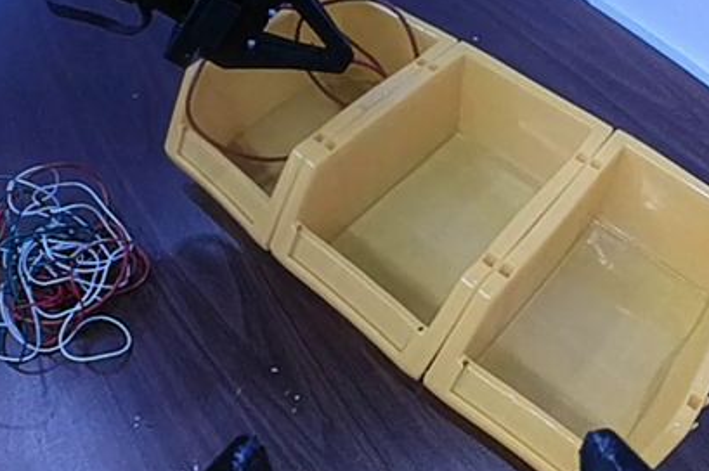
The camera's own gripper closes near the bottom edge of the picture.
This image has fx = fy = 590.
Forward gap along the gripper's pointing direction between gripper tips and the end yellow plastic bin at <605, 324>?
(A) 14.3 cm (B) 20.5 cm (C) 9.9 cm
(B) 20.5 cm
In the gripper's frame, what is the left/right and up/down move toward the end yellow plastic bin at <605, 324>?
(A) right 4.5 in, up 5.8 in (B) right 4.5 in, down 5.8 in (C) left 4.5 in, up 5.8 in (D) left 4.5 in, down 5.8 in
(B) right 4.5 in, down 5.8 in
